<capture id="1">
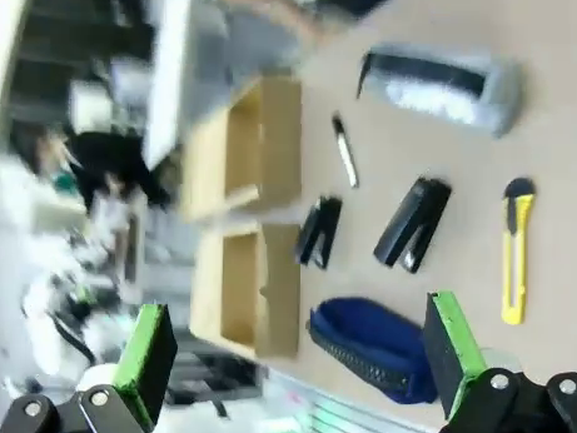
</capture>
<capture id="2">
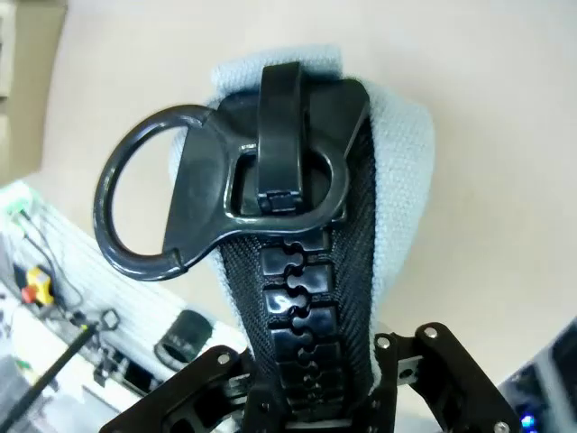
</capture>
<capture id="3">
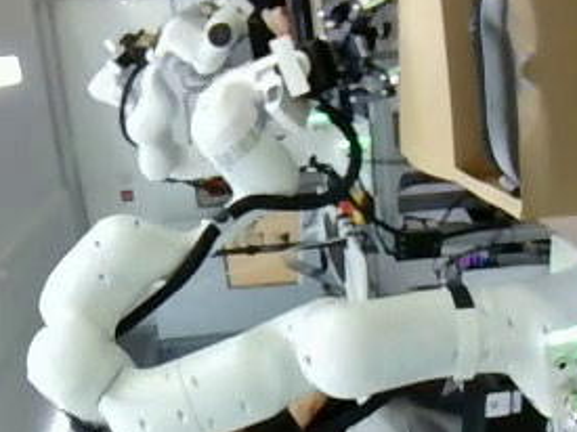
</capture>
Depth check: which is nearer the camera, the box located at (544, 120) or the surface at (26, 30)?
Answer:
box located at (544, 120)
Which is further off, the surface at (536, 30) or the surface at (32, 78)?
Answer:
surface at (32, 78)
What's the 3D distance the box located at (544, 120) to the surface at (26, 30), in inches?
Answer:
202
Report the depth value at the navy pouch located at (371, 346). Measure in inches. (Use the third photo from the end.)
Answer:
21
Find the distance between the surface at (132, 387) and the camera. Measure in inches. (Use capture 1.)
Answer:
4
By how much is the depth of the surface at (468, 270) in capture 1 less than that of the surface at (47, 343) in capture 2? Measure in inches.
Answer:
9
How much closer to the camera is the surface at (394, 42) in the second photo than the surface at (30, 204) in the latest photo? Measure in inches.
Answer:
178
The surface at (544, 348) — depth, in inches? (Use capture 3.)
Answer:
35
